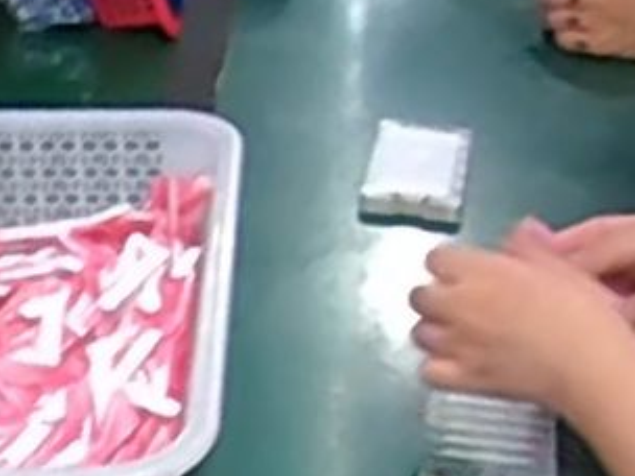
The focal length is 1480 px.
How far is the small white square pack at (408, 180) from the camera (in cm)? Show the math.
Edge pixels: (366, 166), (466, 181)
Physical size ≈ 7.1 cm
Size in pixels = √((466 − 366)² + (181 − 166)²) = 101 px
Depth = focal length × physical size ÷ size in pixels = 1480 × 7.1 ÷ 101 = 104.0 cm
